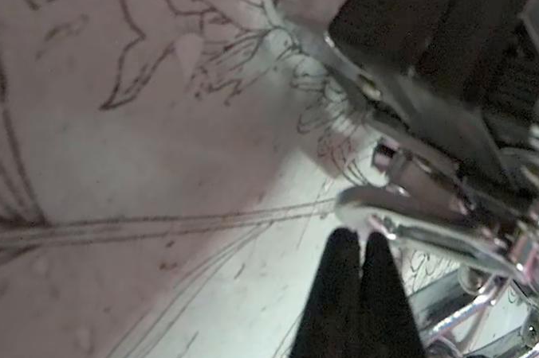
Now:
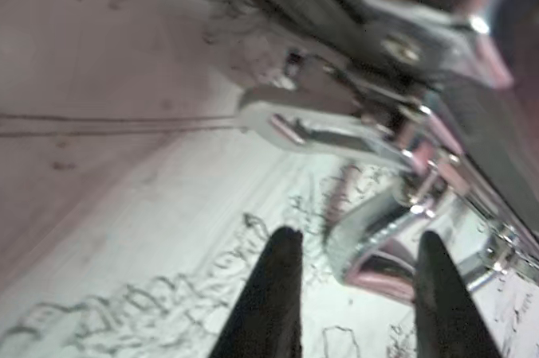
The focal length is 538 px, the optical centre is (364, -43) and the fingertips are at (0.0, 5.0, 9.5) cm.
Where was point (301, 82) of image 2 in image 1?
[397, 177]
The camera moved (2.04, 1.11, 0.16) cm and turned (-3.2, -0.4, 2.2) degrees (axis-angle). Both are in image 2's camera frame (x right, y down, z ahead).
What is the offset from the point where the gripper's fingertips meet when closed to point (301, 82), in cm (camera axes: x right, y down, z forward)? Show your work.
Match in image 1: (397, 177)
Lens distortion: small
With the camera's turn undone = (397, 177) rotated by (3.2, 0.4, -2.2) degrees = (408, 141)
Disparity in x = 408 - 301 = 107 px
Pixels from centre = 408 - 364 = 44 px
Depth = (focal length × move right - pixels from centre × move ahead) / disparity = (538 × 2.04 - 44 × 0.16) / 107 = (1097.52 - 7.04) / 107 = 1090.48 / 107 = 10.2 cm
Right of the camera ≈ -1.2 cm
Down from the camera ≈ 2.2 cm
From the fingertips = (right, down, depth) - fingertips = (-1.2, 2.2, 10.2) - (0.0, 5.0, 9.5) = (-1.2, -2.8, 0.7) cm
If I closed now, would that point be between the fingertips? no
